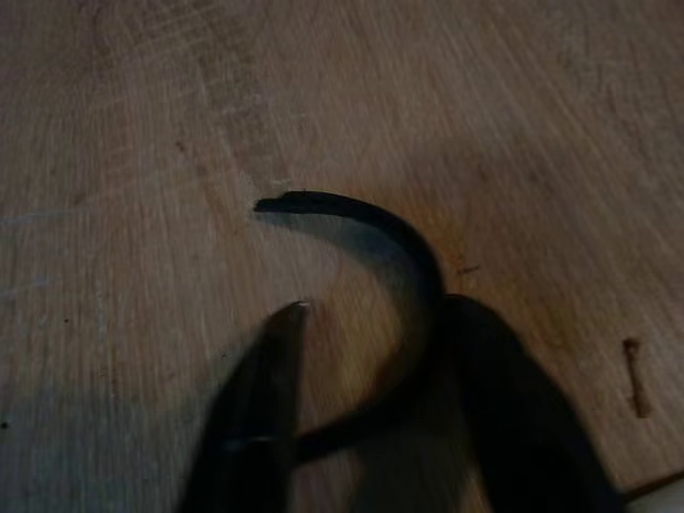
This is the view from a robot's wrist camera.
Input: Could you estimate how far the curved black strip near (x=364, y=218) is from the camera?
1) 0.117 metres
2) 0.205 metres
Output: 1)
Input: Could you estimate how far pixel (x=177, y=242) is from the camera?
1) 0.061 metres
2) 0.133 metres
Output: 2)
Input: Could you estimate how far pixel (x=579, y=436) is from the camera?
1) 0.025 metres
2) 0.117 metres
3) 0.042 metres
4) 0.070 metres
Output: 4)
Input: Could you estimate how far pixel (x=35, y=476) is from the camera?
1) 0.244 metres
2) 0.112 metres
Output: 2)
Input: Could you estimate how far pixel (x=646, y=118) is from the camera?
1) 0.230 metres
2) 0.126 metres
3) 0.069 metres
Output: 2)
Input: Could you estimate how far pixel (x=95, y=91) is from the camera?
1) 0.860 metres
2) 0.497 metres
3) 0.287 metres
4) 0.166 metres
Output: 4)
